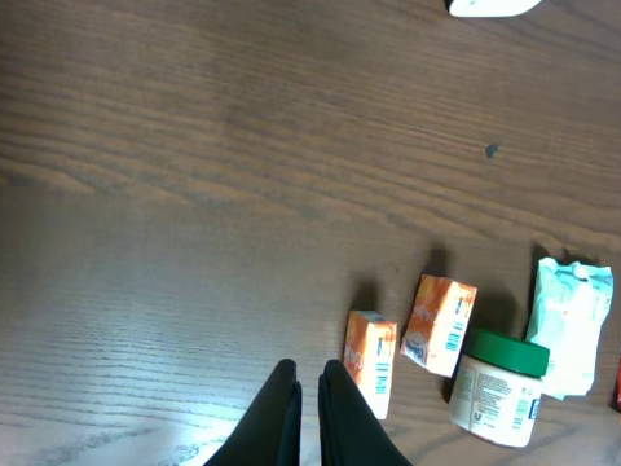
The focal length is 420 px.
What is the true 3D distance from point (430,218) to point (35,40), in cm?
34.8 centimetres.
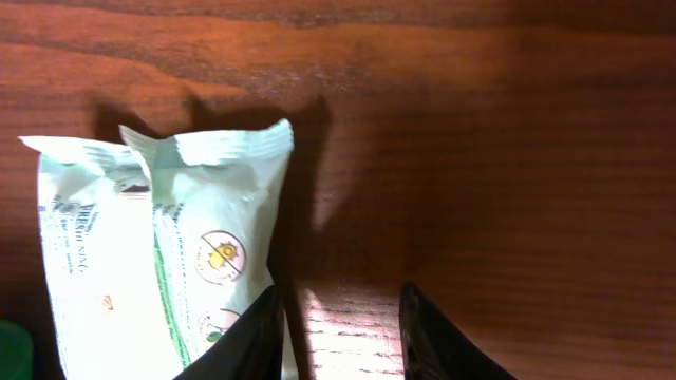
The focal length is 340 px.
What is the true 3D distance from point (58,37) to point (283,49), in cm?
8.4 centimetres.
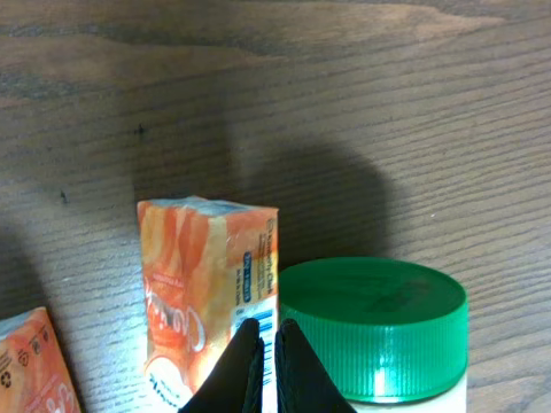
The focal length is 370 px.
What is the true 3D distance from point (441,376) to point (21,388), in cm?
12.5 centimetres.
